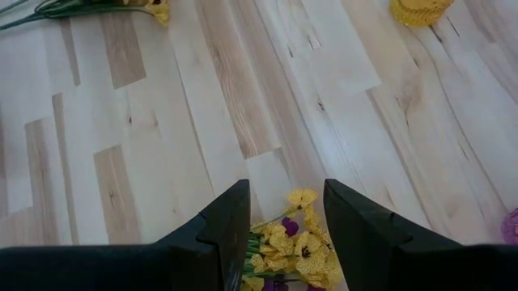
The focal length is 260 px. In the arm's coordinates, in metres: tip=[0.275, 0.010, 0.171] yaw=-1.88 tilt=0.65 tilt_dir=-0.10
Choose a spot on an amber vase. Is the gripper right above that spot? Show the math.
Amber vase: pixel (416, 12)
Going straight down, the gripper lands at: (298, 207)
Offset right in the picture ~ 0.135 m
Offset up in the picture ~ 0.207 m
Picture right, in the arm's axes = (cos(yaw), sin(yaw)) = (cos(-1.88), sin(-1.88)) = (-0.304, -0.953)
Picture up, in the arm's axes = (-sin(yaw), cos(yaw)) = (0.953, -0.304)
Move = offset right * picture right + offset up * picture up = 0.135 * (-0.304, -0.953) + 0.207 * (0.953, -0.304) = (0.156, -0.192) m
Goal = tip + move = (0.275, 0.010) + (0.156, -0.192) = (0.431, -0.182) m
Distance to move = sqrt(0.156**2 + (-0.192)**2) = 0.247 m
Lined up (within 0.02 m)? 0.247 >= 0.02, so no
